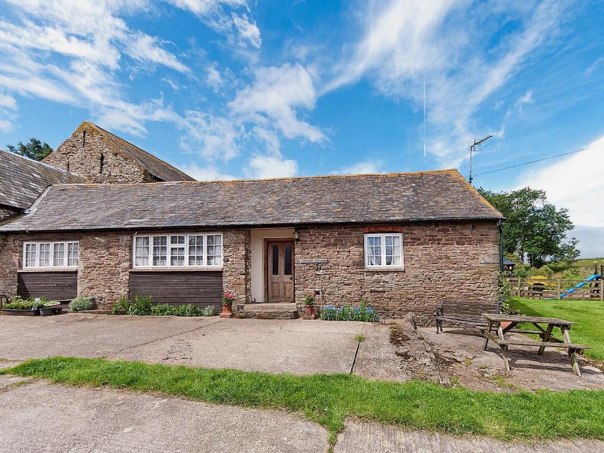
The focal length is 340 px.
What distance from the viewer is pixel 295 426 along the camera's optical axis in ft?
12.1

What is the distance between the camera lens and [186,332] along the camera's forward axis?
8.92 metres

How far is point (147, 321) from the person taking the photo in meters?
10.7

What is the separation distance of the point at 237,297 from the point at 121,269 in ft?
15.2

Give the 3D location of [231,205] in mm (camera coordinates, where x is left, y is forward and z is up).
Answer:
(2839, 13502, 827)

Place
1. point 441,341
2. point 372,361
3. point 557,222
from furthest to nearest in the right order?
point 557,222 → point 441,341 → point 372,361

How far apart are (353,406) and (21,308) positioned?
13.4 metres

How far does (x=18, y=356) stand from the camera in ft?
21.1

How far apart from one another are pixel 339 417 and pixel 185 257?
10.00m

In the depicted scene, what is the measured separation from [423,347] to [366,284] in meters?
4.25

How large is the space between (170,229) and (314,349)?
776 centimetres

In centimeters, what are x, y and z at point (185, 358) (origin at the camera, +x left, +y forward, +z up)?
(218, 631, -247)

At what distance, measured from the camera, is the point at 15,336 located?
833 cm

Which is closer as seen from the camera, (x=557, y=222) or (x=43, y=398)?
(x=43, y=398)

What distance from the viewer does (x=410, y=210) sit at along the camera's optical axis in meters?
11.6

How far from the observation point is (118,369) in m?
5.33

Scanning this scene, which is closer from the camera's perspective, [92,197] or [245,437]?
[245,437]

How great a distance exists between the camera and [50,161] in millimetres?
22341

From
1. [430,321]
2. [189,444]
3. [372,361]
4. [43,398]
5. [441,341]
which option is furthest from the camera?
[430,321]

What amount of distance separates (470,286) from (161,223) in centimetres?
1090

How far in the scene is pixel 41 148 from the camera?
39.2 metres

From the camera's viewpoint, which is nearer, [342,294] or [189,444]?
[189,444]

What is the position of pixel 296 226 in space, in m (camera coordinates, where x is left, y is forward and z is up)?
(0.19, 11.79, 0.00)
